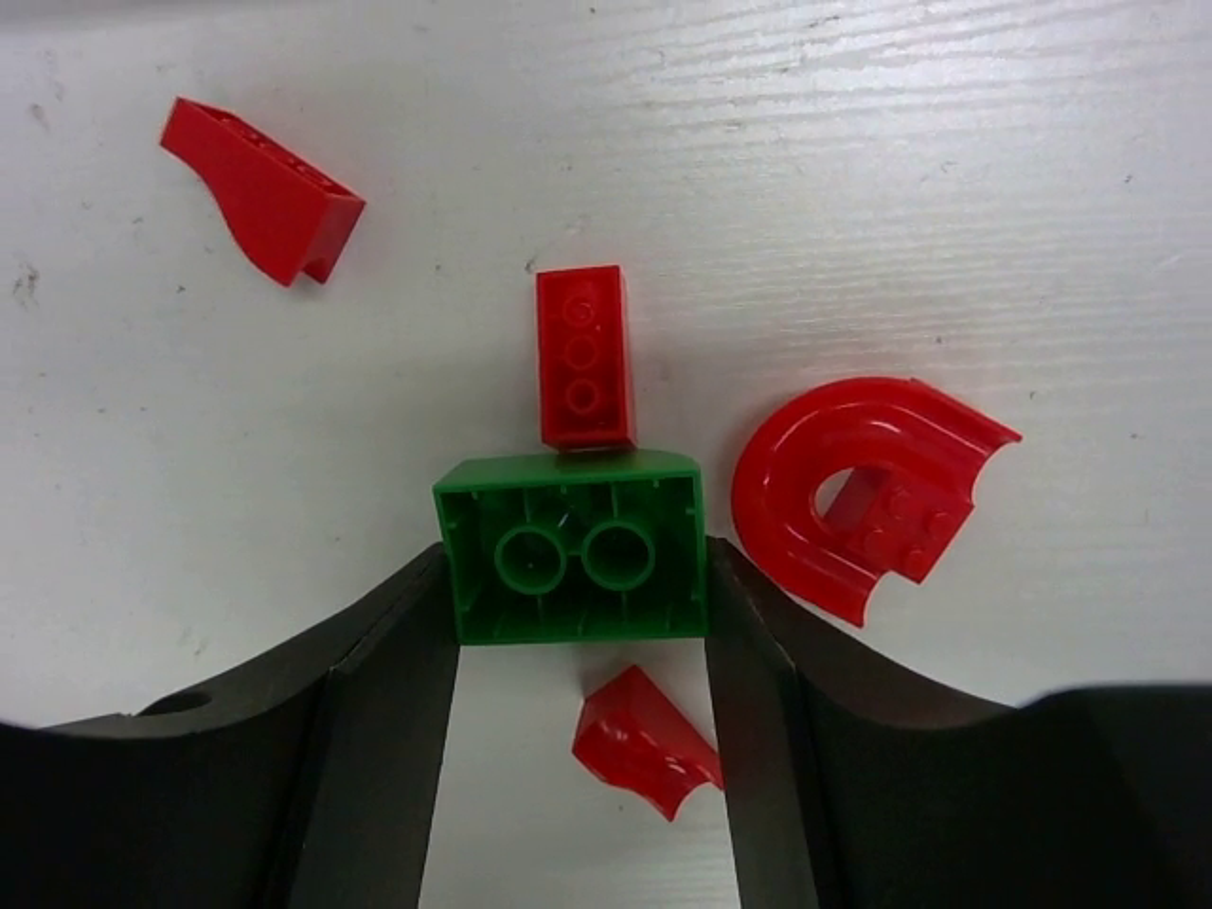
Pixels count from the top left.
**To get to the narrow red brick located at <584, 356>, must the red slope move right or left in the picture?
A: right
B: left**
A

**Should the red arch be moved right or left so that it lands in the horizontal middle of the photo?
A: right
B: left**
B

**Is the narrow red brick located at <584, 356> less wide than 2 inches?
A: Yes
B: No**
A

